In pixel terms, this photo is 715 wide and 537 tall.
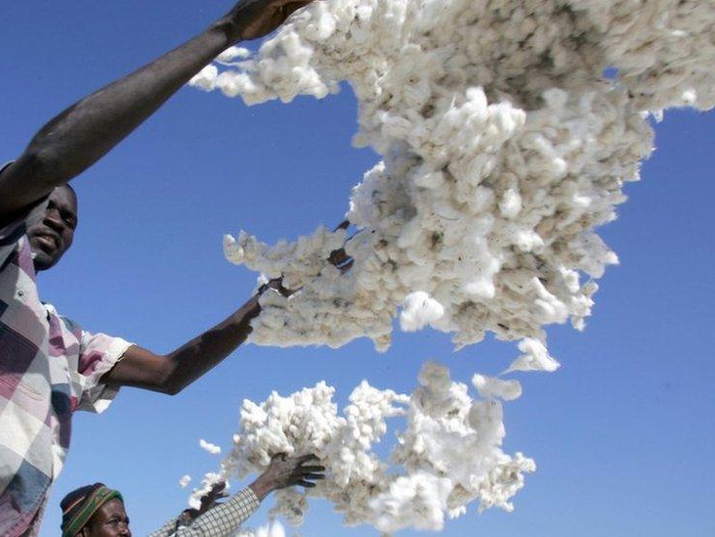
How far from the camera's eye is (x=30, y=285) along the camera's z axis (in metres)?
1.96

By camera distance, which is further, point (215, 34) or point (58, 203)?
point (58, 203)

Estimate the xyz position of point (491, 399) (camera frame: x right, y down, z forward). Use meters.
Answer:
(0.31, 0.30, 1.82)

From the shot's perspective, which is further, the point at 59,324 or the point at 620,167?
the point at 59,324

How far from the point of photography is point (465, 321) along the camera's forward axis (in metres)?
1.69

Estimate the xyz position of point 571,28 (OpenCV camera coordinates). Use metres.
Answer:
(0.42, -0.47, 1.55)

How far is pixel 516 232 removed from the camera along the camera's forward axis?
152 centimetres

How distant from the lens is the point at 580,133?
1.48 meters

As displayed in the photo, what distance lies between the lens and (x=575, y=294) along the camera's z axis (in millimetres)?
1668

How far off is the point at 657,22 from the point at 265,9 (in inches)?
29.1

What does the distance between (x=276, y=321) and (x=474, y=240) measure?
1.74 ft

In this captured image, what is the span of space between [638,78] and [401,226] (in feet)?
1.81

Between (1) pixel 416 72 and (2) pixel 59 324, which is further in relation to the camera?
(2) pixel 59 324

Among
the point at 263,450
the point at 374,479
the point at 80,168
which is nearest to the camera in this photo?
the point at 80,168

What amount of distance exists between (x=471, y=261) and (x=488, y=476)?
1.06 metres

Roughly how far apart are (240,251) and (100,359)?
2.67 ft

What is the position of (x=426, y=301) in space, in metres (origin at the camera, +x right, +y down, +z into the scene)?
(0.14, 0.07, 1.56)

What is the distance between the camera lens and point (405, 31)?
5.26ft

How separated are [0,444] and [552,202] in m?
1.34

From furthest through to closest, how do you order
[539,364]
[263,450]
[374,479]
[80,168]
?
[263,450] → [374,479] → [539,364] → [80,168]

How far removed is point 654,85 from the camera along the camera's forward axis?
155cm

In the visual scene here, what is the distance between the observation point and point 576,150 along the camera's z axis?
149 cm

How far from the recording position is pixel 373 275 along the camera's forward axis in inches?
62.9
